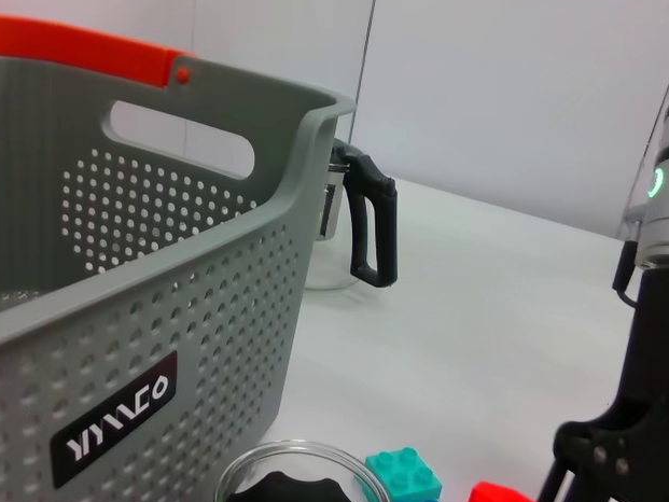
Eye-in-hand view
Which is nearest the camera out of the black handle near [365, 222] and the teal block near [408, 477]?
teal block
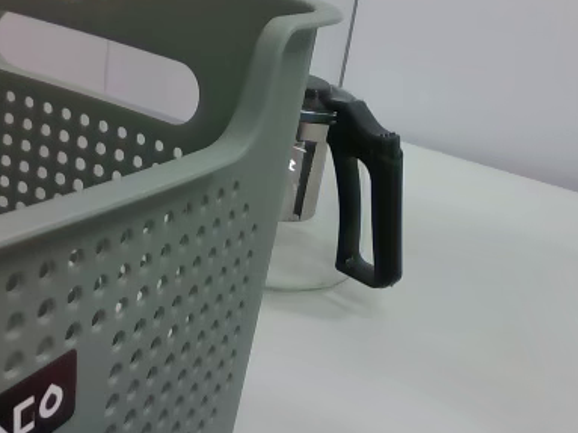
Which is nearest the camera out of point [237, 239] and point [343, 130]?
point [237, 239]
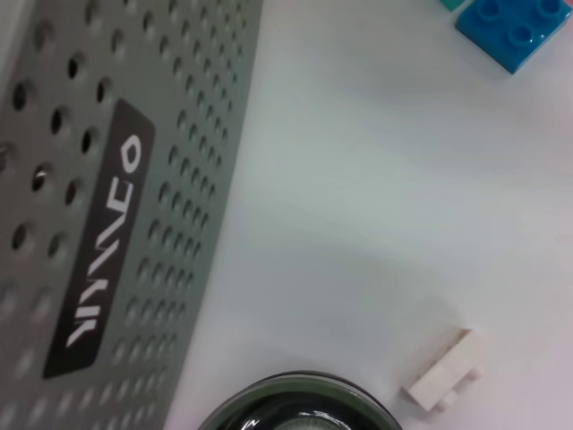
Which is nearest the camera out of point [136, 109] and point [553, 210]?
point [136, 109]
